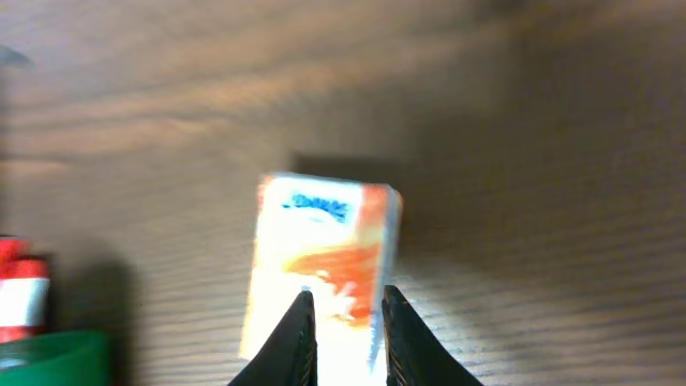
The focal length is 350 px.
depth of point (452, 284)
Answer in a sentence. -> Point (452, 284) appears at a camera distance of 5.8 inches.
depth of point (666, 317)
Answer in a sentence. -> Point (666, 317) appears at a camera distance of 5.1 inches.
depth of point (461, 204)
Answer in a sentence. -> Point (461, 204) appears at a camera distance of 5.8 inches.
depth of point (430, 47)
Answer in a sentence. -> Point (430, 47) appears at a camera distance of 6.2 inches.
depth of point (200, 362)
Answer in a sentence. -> Point (200, 362) appears at a camera distance of 6.7 inches.
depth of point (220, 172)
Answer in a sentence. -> Point (220, 172) appears at a camera distance of 7.0 inches.
